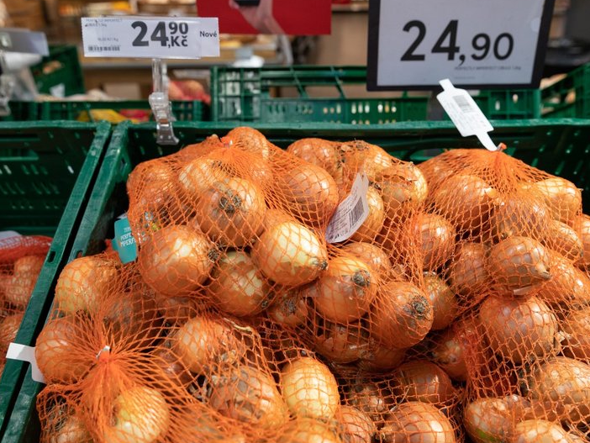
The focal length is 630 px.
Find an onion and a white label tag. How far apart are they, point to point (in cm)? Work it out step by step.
Onion: at (420, 437), depth ≈ 43.2 cm
White label tag: at (150, 38), depth ≈ 56.0 cm
Difference in the image plane ≈ 37.7 cm
Depth difference = 56.0 - 43.2 = 12.8 cm
Distance = sqrt(difference in the image plane^2 + depth difference^2) = sqrt(37.7^2 + 12.8^2) = 39.8 cm
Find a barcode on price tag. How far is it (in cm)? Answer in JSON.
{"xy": [350, 212], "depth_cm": 47.9}
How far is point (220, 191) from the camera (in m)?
0.463
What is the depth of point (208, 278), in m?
0.456
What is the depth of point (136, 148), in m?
0.635
